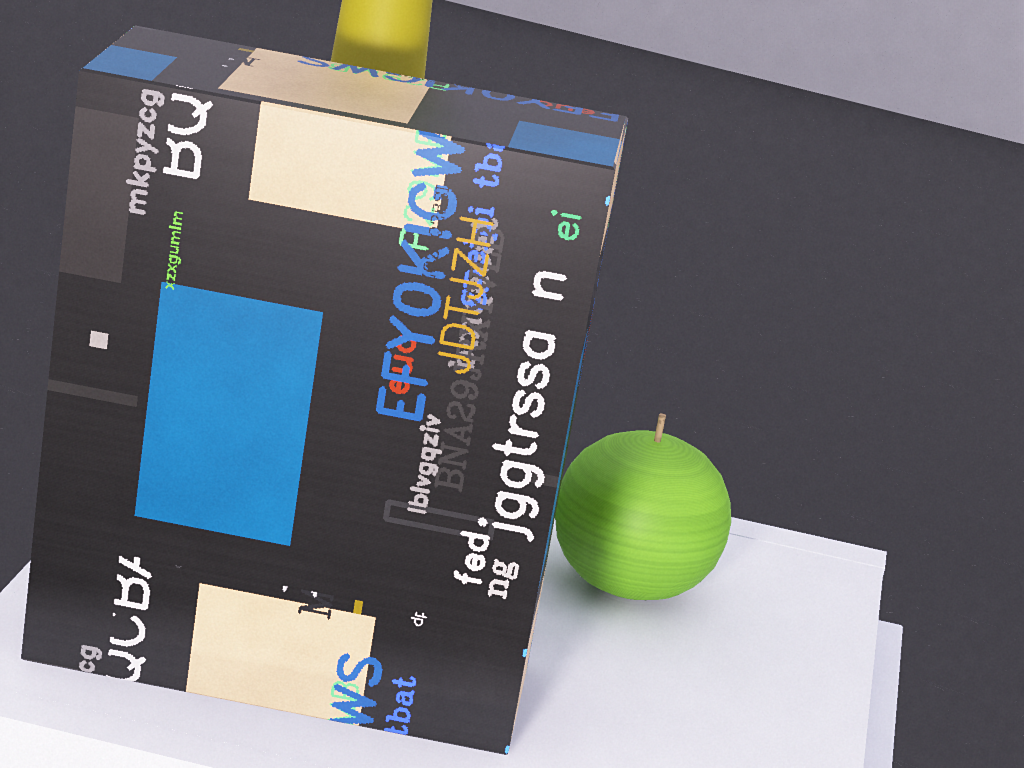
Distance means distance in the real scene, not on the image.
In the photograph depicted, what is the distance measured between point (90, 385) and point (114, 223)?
0.052 metres

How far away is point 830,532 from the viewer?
2485 millimetres

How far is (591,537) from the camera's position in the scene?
85.2 cm

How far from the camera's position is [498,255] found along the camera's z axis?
0.702m

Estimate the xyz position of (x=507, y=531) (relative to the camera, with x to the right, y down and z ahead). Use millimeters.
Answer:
(-1, 45, 732)

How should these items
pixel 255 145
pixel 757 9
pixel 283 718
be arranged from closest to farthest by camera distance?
pixel 255 145 < pixel 283 718 < pixel 757 9

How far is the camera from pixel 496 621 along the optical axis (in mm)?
742

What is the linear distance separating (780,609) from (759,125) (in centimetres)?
320.3

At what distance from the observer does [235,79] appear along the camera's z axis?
2.336 feet

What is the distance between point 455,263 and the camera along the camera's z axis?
704mm

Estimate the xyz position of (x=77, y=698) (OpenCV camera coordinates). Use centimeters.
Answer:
(-13.5, 9.7, 74.9)

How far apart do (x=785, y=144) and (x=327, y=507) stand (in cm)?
327.8

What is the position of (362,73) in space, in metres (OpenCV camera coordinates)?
(-0.046, -0.095, 0.743)

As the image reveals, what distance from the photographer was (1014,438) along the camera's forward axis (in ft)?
9.291

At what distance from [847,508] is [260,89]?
6.256ft

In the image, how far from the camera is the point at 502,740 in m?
0.756

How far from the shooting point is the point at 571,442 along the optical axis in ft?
8.527

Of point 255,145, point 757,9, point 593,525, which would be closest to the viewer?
point 255,145

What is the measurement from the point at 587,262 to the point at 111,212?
141mm

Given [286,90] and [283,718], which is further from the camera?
[283,718]

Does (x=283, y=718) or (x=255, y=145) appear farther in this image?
(x=283, y=718)

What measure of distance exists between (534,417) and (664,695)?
0.142 meters

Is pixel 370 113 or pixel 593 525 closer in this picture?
pixel 370 113
